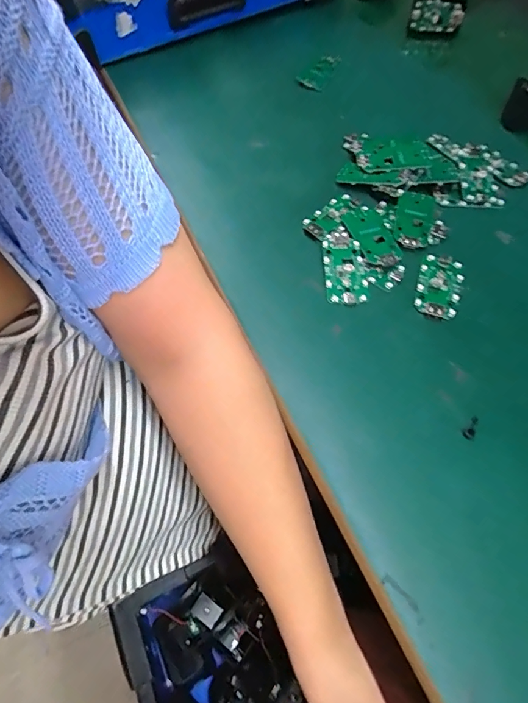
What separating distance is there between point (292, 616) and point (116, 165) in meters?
0.27

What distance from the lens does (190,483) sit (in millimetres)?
354

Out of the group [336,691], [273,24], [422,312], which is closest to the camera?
[336,691]

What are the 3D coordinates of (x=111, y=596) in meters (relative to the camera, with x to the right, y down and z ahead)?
(-0.123, 0.197, 0.340)

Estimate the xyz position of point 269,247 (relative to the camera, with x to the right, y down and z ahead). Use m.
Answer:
(0.005, -0.087, 0.354)

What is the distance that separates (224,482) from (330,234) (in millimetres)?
214

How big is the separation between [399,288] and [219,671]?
1.277 feet

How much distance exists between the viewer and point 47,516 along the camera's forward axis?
200mm

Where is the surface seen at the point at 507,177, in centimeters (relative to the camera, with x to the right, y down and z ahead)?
(22.4, -16.0, 38.9)

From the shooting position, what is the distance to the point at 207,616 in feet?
1.29

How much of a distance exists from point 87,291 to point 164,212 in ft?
0.18

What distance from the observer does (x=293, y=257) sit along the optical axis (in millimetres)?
339

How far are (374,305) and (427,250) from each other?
7.5cm

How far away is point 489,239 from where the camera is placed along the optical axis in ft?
1.19

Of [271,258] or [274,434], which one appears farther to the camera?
[271,258]

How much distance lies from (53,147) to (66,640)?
0.91 meters

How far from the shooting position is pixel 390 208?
1.198 ft

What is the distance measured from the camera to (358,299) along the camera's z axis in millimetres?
316

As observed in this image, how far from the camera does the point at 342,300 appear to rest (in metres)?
0.32

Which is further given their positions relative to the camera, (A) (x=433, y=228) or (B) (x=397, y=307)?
(A) (x=433, y=228)

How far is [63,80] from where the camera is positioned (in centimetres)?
17.1

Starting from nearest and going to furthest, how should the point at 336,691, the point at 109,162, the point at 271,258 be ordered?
the point at 109,162, the point at 336,691, the point at 271,258

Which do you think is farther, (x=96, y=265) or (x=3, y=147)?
(x=96, y=265)
